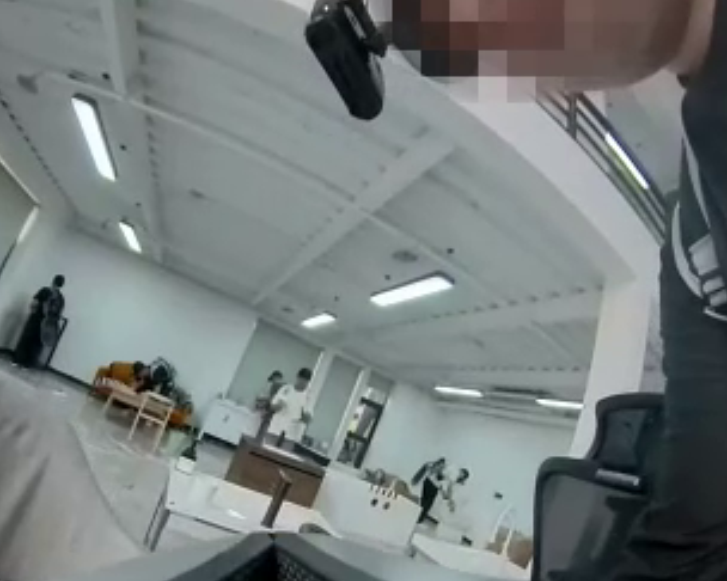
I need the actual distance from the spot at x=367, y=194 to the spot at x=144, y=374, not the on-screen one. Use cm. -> Just about 364.3 cm.
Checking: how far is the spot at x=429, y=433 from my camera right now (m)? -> Roughly 4.900 m from the viewpoint.
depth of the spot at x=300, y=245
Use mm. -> 4083 mm from the camera.
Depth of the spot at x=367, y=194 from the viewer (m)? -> About 2.812 m from the camera.
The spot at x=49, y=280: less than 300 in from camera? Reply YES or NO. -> YES
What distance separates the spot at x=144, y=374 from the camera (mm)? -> It's 4085 mm away.
